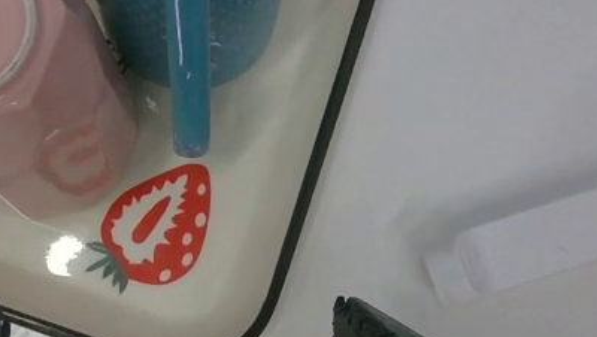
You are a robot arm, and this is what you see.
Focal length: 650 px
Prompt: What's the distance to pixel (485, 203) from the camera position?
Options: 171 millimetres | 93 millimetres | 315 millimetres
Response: 315 millimetres

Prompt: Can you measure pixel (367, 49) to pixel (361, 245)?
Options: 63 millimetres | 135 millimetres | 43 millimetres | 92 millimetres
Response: 92 millimetres

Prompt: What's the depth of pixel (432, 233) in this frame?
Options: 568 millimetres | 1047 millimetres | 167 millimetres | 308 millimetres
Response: 308 millimetres

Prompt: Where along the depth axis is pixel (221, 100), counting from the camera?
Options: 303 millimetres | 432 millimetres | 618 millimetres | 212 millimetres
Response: 303 millimetres

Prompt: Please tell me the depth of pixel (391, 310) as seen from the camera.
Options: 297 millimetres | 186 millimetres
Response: 297 millimetres

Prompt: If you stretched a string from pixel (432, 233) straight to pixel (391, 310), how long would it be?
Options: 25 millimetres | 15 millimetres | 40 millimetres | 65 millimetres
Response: 40 millimetres

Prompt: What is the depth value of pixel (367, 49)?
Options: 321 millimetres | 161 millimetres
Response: 321 millimetres

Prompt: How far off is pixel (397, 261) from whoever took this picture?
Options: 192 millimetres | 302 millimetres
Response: 302 millimetres

